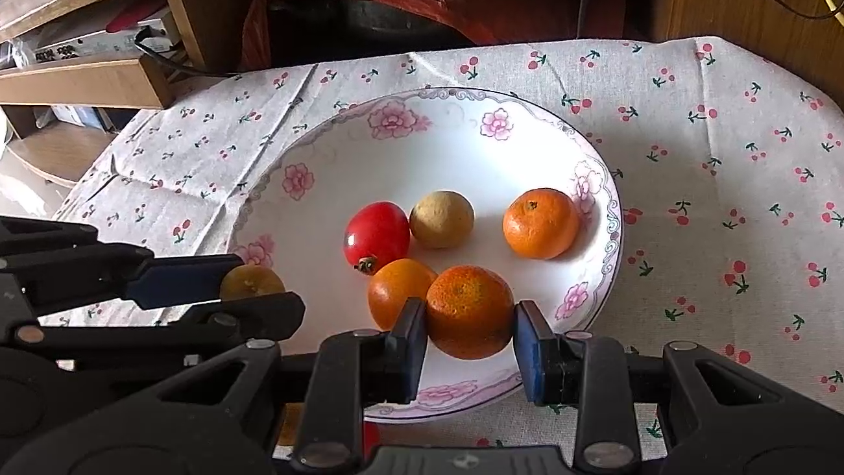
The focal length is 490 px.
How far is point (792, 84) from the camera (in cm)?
25.2
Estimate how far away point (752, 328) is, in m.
0.185
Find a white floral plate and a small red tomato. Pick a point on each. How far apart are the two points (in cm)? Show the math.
White floral plate: at (481, 145), depth ≈ 26.6 cm
Small red tomato: at (377, 239), depth ≈ 21.2 cm
Difference in the image plane ≈ 6.8 cm
Depth difference = 26.6 − 21.2 = 5.4 cm
Distance = √(difference in the image plane² + depth difference²) = √(6.8² + 5.4²) = 8.7 cm
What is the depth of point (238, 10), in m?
0.407
